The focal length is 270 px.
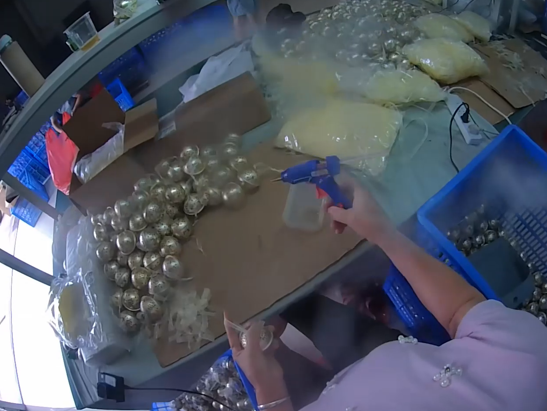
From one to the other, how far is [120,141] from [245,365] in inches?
25.29

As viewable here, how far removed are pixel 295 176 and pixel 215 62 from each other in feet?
2.529

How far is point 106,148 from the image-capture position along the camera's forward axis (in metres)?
0.664

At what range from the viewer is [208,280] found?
1.894ft

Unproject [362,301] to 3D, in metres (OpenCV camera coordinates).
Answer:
(0.374, 0.407, 1.054)

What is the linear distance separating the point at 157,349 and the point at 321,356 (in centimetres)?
42.6

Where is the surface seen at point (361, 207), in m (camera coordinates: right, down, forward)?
(0.138, 0.002, 0.408)

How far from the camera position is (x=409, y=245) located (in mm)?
377

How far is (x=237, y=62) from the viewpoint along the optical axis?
3.015 ft

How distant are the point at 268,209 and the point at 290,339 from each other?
40.8 centimetres

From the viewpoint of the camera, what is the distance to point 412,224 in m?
0.516

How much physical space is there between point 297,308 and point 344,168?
0.366 meters

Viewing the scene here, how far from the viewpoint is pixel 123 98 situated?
6.688 feet

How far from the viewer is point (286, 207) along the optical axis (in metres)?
0.585

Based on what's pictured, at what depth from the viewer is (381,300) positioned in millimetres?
1040

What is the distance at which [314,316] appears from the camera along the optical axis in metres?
0.639

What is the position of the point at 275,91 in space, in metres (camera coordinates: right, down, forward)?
(0.001, -0.352, 0.785)
